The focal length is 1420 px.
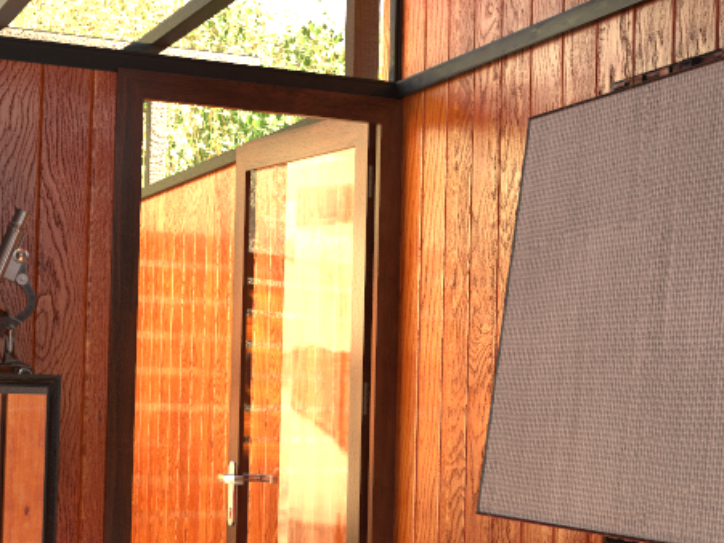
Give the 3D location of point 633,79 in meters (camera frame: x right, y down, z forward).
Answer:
(0.49, -0.35, 2.68)

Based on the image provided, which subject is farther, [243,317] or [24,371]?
[243,317]

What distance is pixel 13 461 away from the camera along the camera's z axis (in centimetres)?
283

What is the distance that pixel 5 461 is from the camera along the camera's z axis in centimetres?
282

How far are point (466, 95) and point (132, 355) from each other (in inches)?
38.6

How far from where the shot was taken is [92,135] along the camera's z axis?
3.28m

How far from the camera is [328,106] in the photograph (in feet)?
11.6

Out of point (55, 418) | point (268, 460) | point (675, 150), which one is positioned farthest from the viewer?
point (268, 460)

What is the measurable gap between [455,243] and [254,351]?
3.02ft

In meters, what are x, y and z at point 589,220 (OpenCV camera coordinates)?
(0.14, -0.03, 0.92)

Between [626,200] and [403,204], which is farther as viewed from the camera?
[403,204]

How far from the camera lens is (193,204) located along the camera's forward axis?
5.05m

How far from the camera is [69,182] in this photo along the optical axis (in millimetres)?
3247

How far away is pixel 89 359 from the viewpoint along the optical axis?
3236mm

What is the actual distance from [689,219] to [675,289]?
0.04m

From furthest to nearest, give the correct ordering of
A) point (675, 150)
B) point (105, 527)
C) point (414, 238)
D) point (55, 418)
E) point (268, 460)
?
point (268, 460) > point (414, 238) > point (105, 527) > point (55, 418) > point (675, 150)

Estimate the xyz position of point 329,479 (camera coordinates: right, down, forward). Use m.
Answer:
(-0.08, 0.54, 3.71)

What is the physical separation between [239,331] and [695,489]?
3.36 meters

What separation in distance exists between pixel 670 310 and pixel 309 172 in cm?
309

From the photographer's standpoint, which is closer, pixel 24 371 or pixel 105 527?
pixel 24 371

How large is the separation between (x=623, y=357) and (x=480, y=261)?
2.39 m

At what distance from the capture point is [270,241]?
4.03 meters

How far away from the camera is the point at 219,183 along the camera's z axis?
4822 millimetres
